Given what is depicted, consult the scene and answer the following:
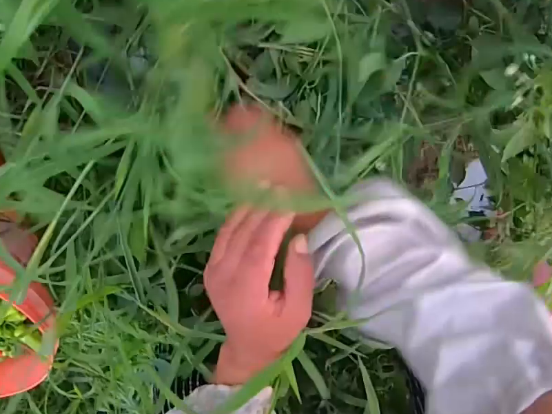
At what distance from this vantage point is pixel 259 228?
0.30m

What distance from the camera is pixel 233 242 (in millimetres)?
310

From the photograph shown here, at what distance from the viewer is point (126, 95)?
393 mm

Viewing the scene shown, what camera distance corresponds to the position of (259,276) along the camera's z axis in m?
0.29

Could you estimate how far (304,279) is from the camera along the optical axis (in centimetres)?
31.8

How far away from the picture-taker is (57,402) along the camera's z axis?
883 millimetres

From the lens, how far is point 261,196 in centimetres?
32.5

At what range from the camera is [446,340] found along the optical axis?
0.905 ft

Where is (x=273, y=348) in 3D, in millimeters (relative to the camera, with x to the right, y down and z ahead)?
(0, 114, 330)

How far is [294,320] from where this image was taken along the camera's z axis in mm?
322

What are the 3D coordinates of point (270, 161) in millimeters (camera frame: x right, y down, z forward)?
(-5, -43, 401)
